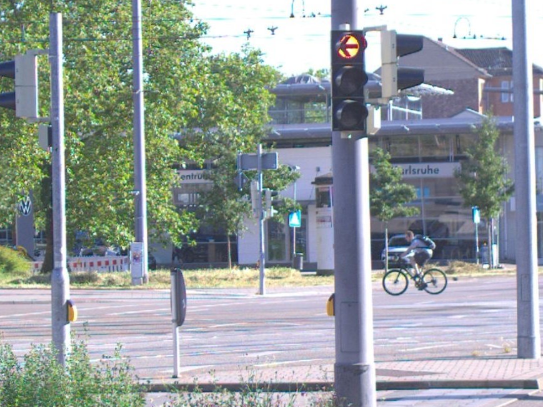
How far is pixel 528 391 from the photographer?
20.6 meters

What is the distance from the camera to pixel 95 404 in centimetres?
1401

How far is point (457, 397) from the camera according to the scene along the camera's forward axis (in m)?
20.1

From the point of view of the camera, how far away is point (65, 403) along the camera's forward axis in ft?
45.3

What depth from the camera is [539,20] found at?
24.4 meters
